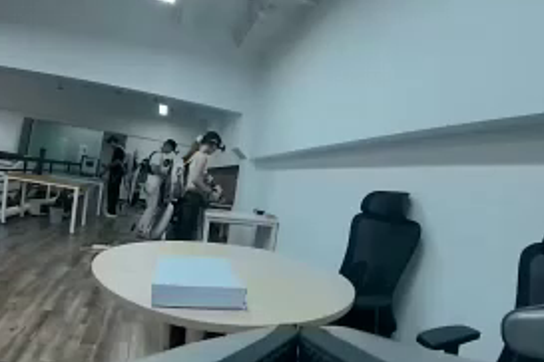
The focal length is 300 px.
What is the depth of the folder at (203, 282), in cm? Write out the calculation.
Real size ≈ 24.3 cm
Endpoints: (152, 282), (244, 282)
Size in pixels = 244 − 152 = 92 px
Distance from the camera = focal length × real size ÷ size in pixels = 300 × 24.3 ÷ 92 = 79.2 cm
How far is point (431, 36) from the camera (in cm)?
146.3
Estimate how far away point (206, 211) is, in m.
3.093
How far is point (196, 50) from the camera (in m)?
4.014
